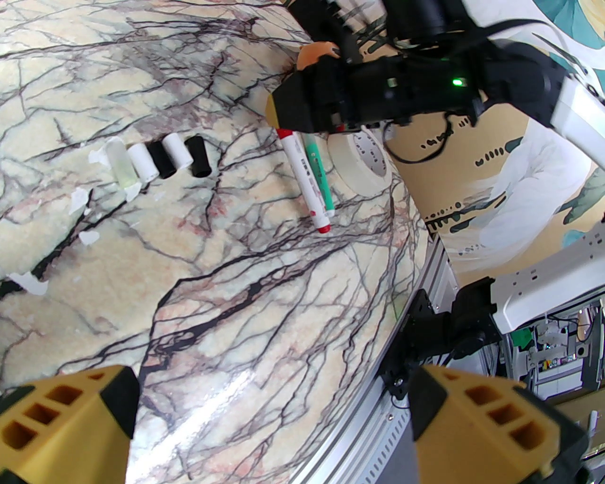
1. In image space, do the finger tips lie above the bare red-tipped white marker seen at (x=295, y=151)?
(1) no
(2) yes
1
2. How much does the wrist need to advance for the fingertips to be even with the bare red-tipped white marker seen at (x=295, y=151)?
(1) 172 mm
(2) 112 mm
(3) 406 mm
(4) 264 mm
4
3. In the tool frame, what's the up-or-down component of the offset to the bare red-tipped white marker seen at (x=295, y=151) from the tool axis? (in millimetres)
10 mm up
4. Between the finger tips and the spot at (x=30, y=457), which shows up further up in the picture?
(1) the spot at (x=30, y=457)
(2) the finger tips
2
